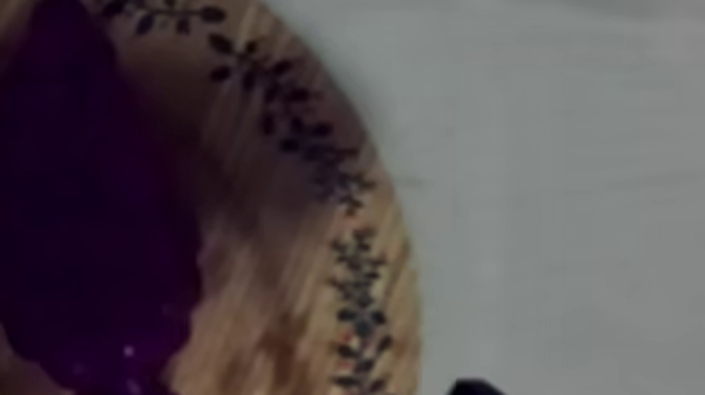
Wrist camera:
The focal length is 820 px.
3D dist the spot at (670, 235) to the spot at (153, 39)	244 millimeters
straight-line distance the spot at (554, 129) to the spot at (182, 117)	149 millimeters
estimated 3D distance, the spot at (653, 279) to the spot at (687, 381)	64 millimeters
